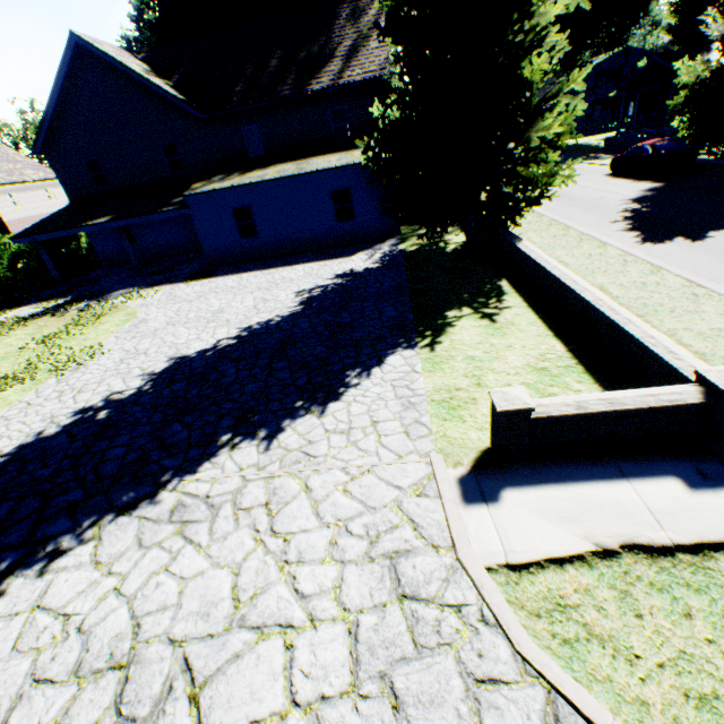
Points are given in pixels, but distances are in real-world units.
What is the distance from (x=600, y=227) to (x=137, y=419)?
16.1 metres

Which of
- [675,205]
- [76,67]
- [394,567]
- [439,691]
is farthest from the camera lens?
[76,67]

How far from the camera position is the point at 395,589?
3.74m

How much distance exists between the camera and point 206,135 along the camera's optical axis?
2053cm

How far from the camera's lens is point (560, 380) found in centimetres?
629

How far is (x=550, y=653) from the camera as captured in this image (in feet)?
10.1

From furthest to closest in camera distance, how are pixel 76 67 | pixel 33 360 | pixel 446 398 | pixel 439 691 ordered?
pixel 76 67, pixel 33 360, pixel 446 398, pixel 439 691

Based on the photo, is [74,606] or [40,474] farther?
[40,474]

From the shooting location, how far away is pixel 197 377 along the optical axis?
28.2 ft

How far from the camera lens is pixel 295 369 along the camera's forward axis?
26.8ft

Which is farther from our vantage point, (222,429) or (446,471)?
(222,429)

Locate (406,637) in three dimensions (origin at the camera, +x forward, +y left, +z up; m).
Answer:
(3.37, -0.42, -2.57)

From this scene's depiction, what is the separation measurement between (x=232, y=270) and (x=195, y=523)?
47.8 feet

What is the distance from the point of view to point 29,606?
422 cm

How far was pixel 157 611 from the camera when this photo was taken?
3934mm

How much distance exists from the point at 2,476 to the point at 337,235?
15272 millimetres

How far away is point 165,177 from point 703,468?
87.4 ft

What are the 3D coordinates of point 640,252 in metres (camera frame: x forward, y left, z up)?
(10.80, -8.32, 3.26)

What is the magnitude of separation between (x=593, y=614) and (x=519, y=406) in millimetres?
2102

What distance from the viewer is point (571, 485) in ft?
14.4

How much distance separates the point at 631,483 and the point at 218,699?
4849mm

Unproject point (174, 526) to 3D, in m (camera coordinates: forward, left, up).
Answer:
(4.92, 2.55, -2.24)
